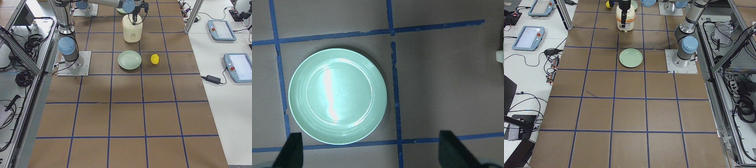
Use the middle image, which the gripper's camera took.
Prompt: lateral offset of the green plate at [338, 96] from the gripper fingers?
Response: Best guess: 0.041 m left.

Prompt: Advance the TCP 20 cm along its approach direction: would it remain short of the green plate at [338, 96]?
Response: Yes.

